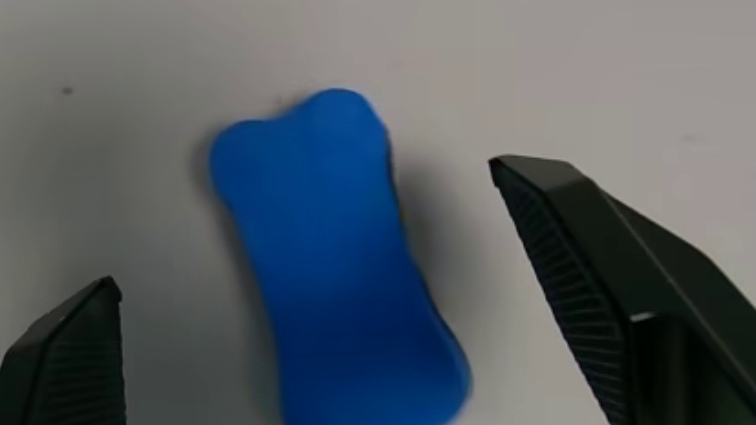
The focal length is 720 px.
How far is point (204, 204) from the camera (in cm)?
15.2
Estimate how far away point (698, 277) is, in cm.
8.0
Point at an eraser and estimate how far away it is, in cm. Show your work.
Position in the image: (339, 277)
Edges: (261, 296), (408, 251)
Size in pixels = √((408 - 261)² + (296 - 251)²) = 154 px
True size ≈ 3.0 cm
Depth = focal length × true size / size in pixels = 720 × 3.0 / 154 = 14.0 cm
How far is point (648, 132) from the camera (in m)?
0.141
